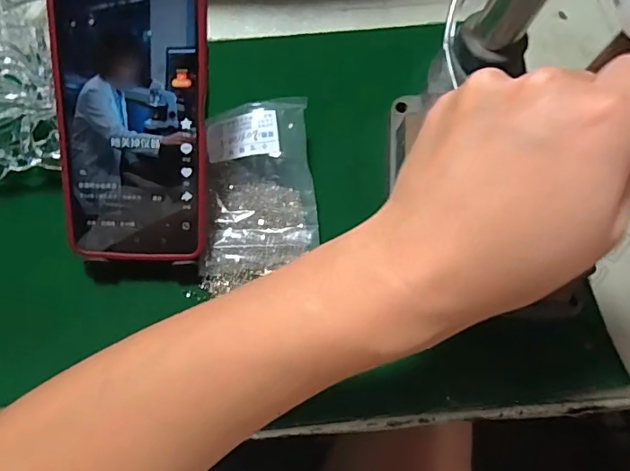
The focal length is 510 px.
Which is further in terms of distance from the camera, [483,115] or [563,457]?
[563,457]

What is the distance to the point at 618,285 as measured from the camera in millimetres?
341

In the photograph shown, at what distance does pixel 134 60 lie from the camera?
0.839 feet

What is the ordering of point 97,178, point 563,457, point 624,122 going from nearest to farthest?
point 624,122
point 97,178
point 563,457

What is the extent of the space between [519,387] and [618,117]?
186 mm

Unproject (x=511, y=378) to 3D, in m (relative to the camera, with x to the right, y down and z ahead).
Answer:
(0.109, 0.080, 0.304)

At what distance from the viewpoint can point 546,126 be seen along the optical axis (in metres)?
0.171

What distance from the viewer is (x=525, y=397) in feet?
1.001

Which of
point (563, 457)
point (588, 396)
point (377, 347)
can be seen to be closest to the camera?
point (377, 347)

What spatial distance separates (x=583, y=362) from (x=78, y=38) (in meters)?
0.335

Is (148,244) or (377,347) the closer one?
(377,347)

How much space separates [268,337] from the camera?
19.0 cm

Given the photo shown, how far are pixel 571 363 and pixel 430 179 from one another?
185 millimetres

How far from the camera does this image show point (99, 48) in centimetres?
25.1

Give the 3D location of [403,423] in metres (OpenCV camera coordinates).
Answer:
(0.049, 0.107, 0.303)

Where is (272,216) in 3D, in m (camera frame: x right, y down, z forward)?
(-0.028, -0.012, 0.320)

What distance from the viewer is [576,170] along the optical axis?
168 millimetres

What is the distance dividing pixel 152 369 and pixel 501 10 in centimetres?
28.2

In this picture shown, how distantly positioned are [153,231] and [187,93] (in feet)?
0.269

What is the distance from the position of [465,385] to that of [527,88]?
18.2 cm

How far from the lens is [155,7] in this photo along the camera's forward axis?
248 millimetres

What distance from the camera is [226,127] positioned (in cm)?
31.7
